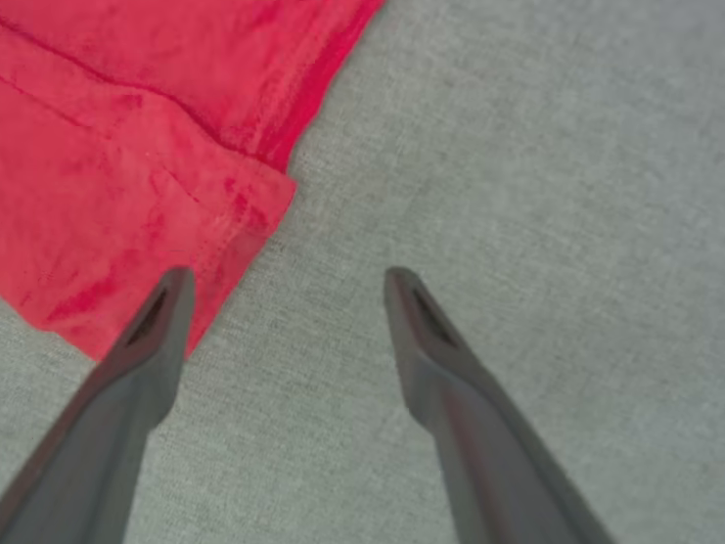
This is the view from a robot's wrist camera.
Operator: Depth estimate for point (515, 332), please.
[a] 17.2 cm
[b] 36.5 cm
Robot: [a] 17.2 cm
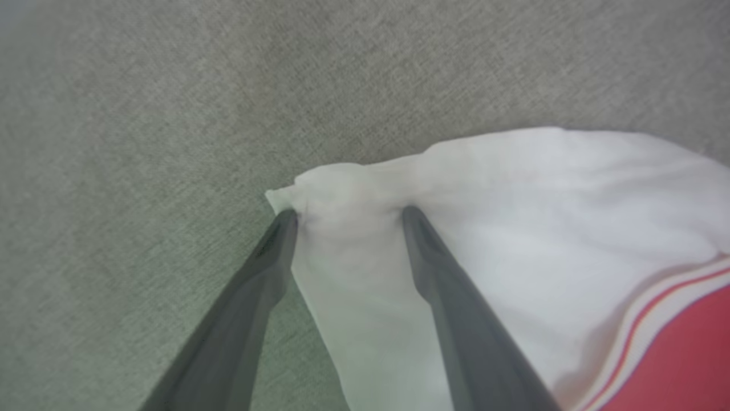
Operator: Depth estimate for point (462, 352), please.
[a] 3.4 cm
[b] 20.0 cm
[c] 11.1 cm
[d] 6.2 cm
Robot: [d] 6.2 cm
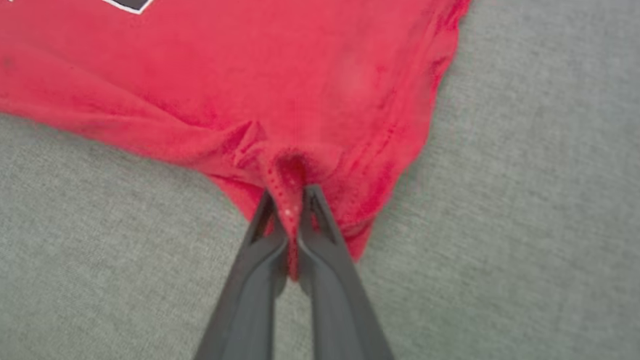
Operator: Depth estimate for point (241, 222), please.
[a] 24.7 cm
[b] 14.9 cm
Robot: [b] 14.9 cm
